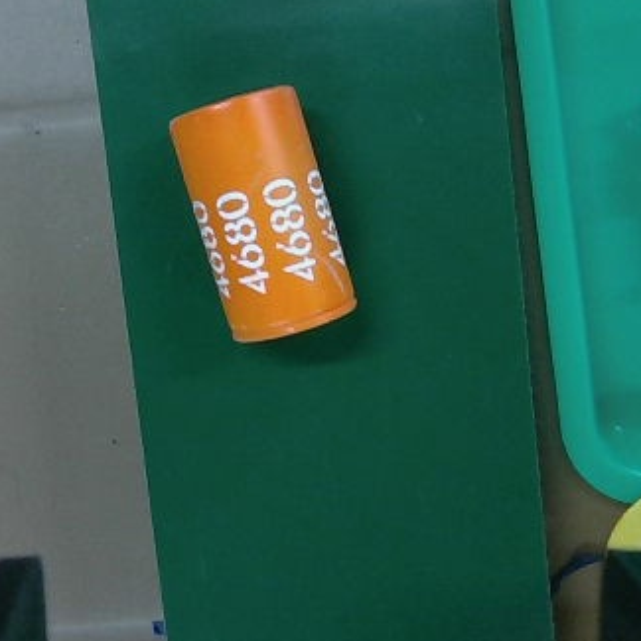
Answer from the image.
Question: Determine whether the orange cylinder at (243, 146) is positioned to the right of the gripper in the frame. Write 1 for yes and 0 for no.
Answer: 0

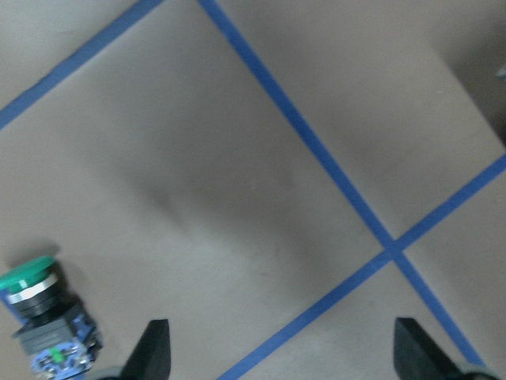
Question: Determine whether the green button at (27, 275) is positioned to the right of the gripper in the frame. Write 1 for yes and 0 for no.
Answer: 0

